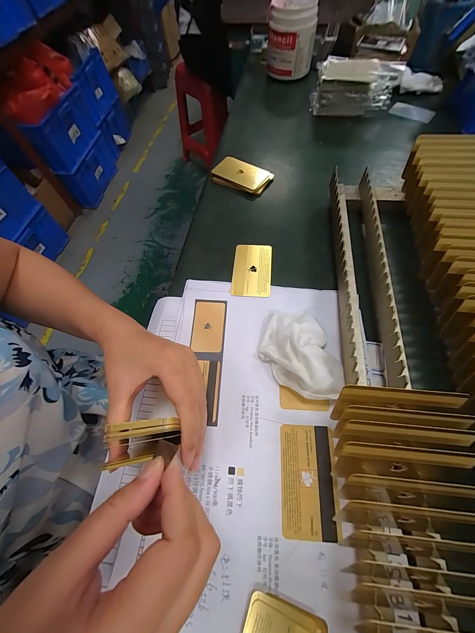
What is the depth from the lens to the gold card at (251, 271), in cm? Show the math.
Opposite edges: (251, 245), (251, 297)
Actual size across the view ≈ 6.9 cm
Size in the image = 297 - 245 = 52 px
Focal length ≈ 240 px
Depth = focal length * actual size / size in the image = 240 * 6.9 / 52 = 31.8 cm
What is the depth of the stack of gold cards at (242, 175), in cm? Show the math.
Opposite edges: (215, 166), (267, 186)
Actual size across the view ≈ 9.3 cm
Size in the image = sqrt((267 - 215)^2 + (186 - 166)^2) = 56 px
Depth = focal length * actual size / size in the image = 240 * 9.3 / 56 = 39.9 cm
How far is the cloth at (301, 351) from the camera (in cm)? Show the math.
Opposite edges: (269, 314), (334, 400)
Actual size across the view ≈ 11.4 cm
Size in the image = sqrt((334 - 269)^2 + (400 - 314)^2) = 108 px
Depth = focal length * actual size / size in the image = 240 * 11.4 / 108 = 25.3 cm
